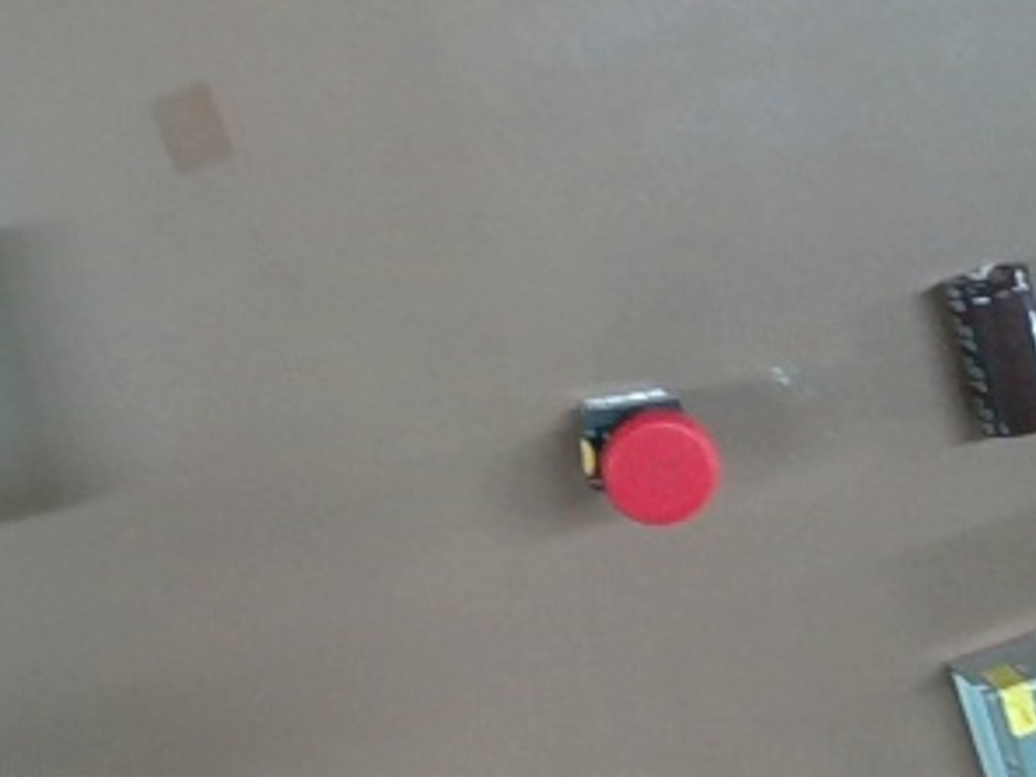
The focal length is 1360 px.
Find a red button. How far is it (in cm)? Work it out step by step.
Pixel: (659, 460)
Edges: (600, 467), (719, 467)
Apparent size = 719 - 600 = 119 px
Actual size ≈ 4.0 cm
Depth = focal length × actual size / apparent size = 1360 × 4.0 / 119 = 45.7 cm
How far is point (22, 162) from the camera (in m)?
0.523
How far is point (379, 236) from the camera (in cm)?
52.4
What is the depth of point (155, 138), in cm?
52.1
